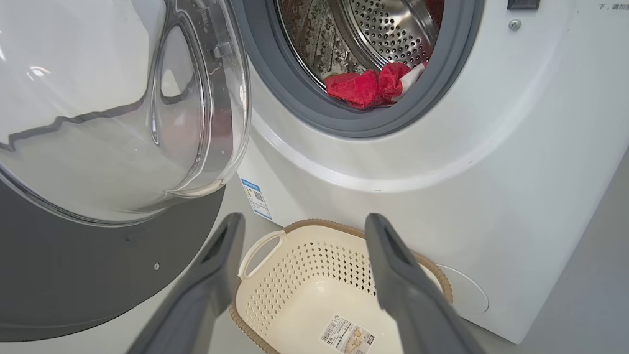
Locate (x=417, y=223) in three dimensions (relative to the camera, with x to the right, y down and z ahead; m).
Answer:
(0.137, 0.063, 0.413)

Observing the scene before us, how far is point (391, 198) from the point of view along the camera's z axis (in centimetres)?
41.7

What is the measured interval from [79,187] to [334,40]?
612mm

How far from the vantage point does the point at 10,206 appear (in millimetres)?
174

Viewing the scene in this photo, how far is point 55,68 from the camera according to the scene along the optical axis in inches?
7.06

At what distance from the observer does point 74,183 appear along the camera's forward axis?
20.3cm

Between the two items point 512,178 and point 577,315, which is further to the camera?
point 577,315

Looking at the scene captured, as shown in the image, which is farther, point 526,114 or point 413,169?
point 413,169

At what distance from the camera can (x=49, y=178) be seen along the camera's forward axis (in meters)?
0.190

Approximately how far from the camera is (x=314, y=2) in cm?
67.0

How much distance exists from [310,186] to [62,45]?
0.388m

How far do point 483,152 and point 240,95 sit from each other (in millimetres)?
257

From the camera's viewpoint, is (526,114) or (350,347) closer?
(526,114)

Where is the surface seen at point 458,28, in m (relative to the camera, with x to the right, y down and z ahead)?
(0.124, -0.128, 0.278)

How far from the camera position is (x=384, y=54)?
2.293 ft

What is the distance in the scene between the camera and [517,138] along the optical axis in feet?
0.918

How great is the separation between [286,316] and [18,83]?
1.638ft

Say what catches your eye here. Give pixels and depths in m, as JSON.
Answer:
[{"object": "basket", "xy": [295, 266], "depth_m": 0.555}]
